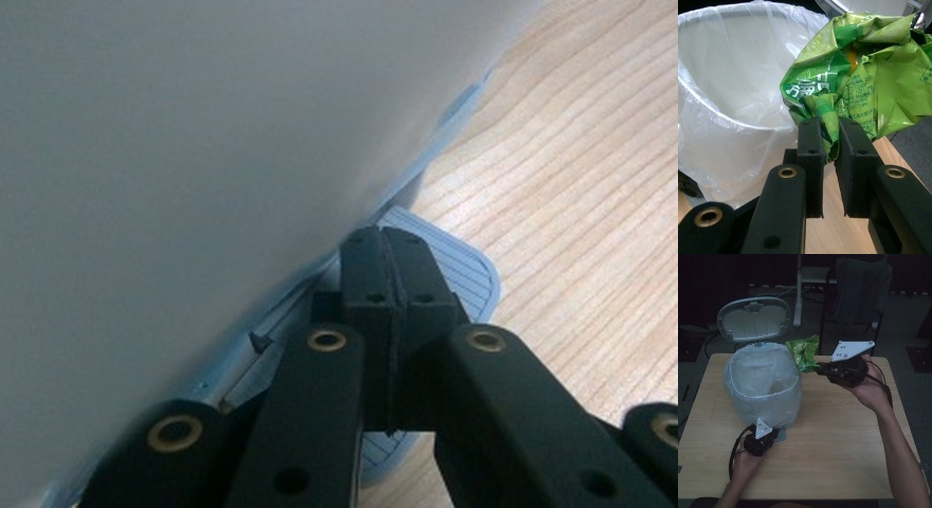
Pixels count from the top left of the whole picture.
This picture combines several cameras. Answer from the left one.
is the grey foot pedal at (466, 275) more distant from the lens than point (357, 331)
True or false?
true
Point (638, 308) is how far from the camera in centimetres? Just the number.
12.3
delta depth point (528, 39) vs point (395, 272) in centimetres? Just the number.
11.1
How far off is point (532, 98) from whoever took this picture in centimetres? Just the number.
17.5
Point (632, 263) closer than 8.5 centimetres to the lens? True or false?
false
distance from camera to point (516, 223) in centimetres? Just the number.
14.1
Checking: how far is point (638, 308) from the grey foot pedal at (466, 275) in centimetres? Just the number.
5.3
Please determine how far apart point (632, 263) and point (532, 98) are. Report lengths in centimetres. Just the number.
7.7
